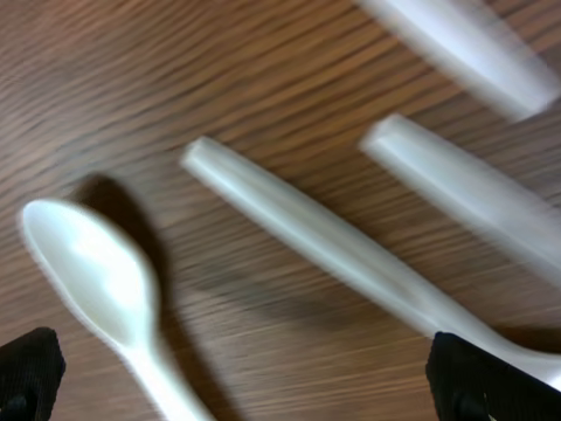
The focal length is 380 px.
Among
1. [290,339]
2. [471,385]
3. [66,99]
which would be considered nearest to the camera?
[471,385]

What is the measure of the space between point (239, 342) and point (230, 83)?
0.266 ft

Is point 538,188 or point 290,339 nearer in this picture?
point 538,188

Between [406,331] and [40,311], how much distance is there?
0.125 meters

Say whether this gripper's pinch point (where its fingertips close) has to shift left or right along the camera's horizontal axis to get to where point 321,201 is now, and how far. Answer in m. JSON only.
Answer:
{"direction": "right", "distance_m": 0.020}

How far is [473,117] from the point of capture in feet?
0.309

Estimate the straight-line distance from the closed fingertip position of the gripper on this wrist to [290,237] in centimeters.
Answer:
3.3

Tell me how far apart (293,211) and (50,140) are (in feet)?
0.246

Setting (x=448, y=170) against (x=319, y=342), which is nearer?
(x=448, y=170)

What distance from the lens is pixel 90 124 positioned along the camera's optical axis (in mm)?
104

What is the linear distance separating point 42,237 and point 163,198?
1.46 inches

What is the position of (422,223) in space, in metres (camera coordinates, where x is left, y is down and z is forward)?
(-0.037, 0.004, 0.104)

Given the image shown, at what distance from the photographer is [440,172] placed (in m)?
0.099

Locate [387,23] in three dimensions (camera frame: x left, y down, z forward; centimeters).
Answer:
(-2.4, -4.3, 8.9)

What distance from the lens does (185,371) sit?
0.132 m

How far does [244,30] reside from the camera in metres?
0.092

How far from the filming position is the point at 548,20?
8.6cm

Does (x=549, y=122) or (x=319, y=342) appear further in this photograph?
(x=319, y=342)

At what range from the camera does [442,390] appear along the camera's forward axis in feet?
0.305

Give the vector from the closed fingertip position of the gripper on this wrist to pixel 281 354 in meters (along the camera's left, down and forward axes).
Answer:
(-0.009, 0.013, 0.030)

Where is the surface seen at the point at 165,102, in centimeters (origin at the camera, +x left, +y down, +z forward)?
(3.1, -2.9, 10.0)

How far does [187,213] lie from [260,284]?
0.031 meters

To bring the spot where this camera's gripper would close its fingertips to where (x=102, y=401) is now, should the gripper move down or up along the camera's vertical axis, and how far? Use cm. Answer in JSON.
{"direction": "down", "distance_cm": 4.1}

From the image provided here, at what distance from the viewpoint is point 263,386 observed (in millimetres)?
130

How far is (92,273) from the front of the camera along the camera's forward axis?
0.357 ft

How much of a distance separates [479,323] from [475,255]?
22mm

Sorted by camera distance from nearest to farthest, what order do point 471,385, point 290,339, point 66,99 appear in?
1. point 471,385
2. point 66,99
3. point 290,339
